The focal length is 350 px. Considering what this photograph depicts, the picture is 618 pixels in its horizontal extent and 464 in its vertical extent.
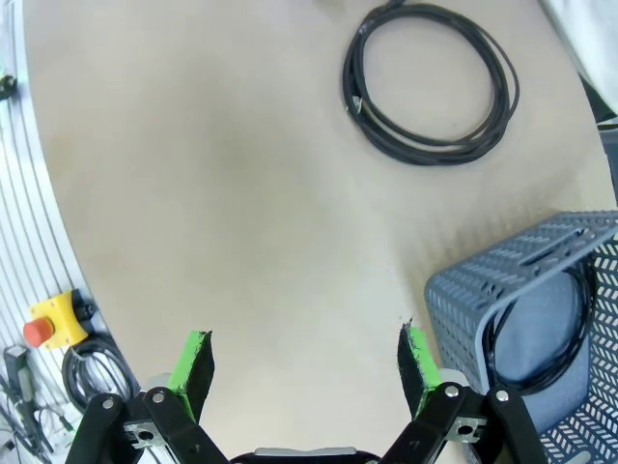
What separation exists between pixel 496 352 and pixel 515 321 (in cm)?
3.8

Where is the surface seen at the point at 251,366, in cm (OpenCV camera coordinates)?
(-5.5, 12.2, 31.9)

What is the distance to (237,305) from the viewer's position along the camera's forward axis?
1.022 feet

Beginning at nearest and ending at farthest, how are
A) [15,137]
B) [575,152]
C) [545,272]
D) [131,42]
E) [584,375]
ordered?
[545,272], [131,42], [575,152], [584,375], [15,137]

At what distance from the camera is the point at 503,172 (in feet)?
0.998

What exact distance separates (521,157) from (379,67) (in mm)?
169

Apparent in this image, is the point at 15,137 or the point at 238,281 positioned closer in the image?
the point at 238,281

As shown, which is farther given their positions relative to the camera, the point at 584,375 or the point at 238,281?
the point at 584,375

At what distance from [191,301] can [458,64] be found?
34.3 centimetres

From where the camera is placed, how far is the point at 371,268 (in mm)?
311

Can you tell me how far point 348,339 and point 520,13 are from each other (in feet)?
1.338

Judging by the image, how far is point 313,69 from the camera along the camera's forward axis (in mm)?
289

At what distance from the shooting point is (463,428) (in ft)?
0.289

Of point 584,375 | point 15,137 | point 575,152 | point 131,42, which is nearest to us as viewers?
point 131,42

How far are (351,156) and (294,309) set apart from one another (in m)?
0.146

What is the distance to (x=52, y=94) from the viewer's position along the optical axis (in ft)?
0.918

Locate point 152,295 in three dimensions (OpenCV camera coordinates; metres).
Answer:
(-0.149, 0.053, 0.309)

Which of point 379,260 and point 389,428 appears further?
point 389,428

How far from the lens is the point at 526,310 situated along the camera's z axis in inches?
12.53

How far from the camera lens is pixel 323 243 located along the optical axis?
12.10 inches

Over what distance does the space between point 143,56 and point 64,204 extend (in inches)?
6.62

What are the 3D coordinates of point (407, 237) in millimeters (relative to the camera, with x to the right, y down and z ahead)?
(90, -2, 309)

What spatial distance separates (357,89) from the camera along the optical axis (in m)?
0.282
